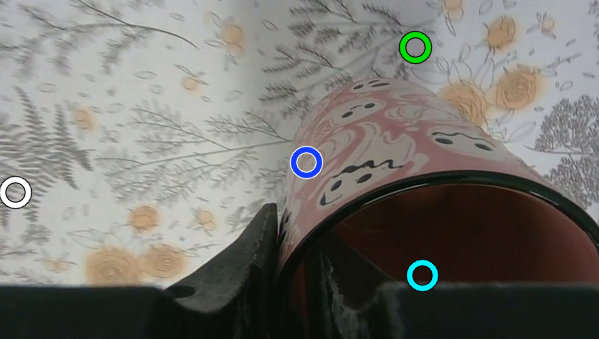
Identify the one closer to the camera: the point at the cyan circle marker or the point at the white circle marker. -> the point at the cyan circle marker
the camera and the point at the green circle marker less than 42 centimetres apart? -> yes
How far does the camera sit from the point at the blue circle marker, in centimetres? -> about 14.5 centimetres
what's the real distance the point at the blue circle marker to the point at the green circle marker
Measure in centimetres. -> about 16.0 centimetres
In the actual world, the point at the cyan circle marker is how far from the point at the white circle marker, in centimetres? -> about 28.4 centimetres
